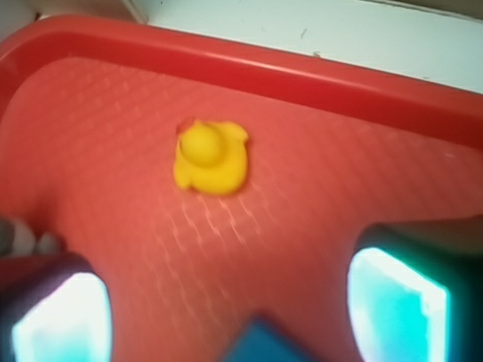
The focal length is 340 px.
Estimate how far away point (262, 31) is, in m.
0.178
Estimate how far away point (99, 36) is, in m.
0.164
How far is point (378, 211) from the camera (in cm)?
14.0
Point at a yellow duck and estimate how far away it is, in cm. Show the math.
Position in the image: (211, 165)
Opposite edges: (208, 193), (212, 122)
Size in the image = sqrt((212 - 208)^2 + (193 - 122)^2) = 71 px
True size ≈ 3.0 cm
Depth = focal length * true size / size in the image = 340 * 3.0 / 71 = 14.4 cm
